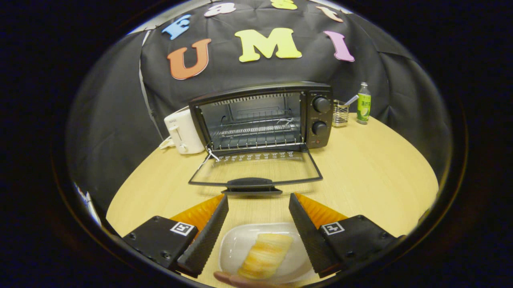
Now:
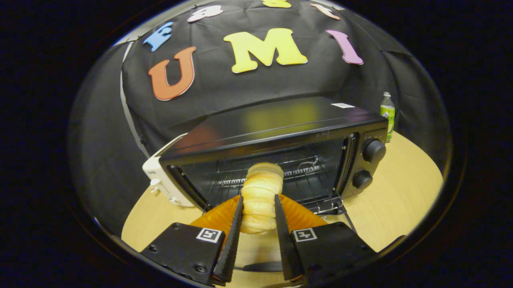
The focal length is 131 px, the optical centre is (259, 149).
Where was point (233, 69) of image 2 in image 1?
[240, 59]
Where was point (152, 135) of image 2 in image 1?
[164, 108]
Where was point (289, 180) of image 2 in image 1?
[271, 133]
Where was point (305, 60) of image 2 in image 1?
[300, 55]
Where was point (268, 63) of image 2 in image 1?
[269, 56]
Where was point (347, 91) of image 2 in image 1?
[335, 82]
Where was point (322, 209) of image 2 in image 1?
[291, 148]
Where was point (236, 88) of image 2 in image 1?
[241, 73]
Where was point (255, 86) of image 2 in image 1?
[256, 73]
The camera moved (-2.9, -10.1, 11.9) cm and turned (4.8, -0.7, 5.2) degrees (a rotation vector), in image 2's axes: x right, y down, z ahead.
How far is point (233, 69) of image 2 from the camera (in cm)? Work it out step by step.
In image 1: (240, 59)
Lens distortion: too large to triangulate
Estimated depth ~ 44.0 cm
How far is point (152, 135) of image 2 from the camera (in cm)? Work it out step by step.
In image 1: (164, 108)
Lens distortion: too large to triangulate
Estimated depth ~ 55.9 cm
